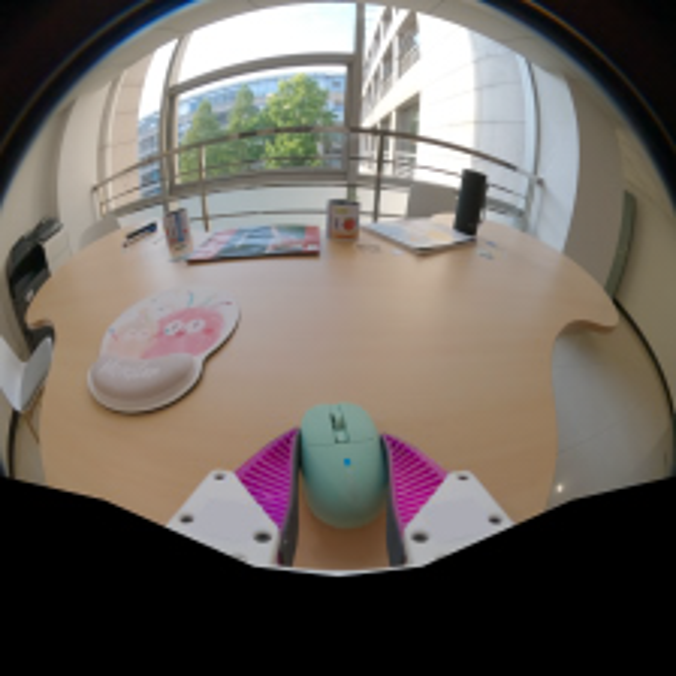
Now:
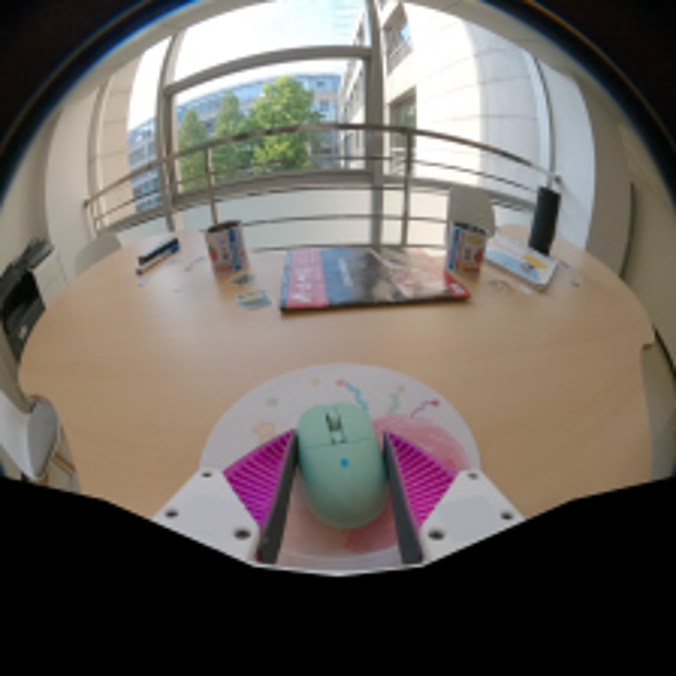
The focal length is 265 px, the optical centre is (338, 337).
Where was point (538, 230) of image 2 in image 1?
[462, 212]
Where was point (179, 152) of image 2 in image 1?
[178, 148]
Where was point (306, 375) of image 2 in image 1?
[175, 290]
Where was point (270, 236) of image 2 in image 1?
hidden
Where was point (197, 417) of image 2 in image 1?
[120, 310]
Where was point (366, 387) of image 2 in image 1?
[198, 295]
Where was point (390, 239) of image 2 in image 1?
hidden
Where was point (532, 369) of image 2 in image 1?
[335, 297]
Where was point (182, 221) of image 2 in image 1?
hidden
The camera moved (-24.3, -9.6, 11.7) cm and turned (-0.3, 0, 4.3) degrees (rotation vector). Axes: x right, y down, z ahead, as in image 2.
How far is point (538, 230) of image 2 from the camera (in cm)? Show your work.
In image 1: (462, 212)
Lens distortion: too large to triangulate
Depth ≈ 55.2 cm
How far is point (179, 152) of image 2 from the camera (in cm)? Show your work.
In image 1: (178, 148)
Lens distortion: too large to triangulate
Depth ≈ 120.6 cm
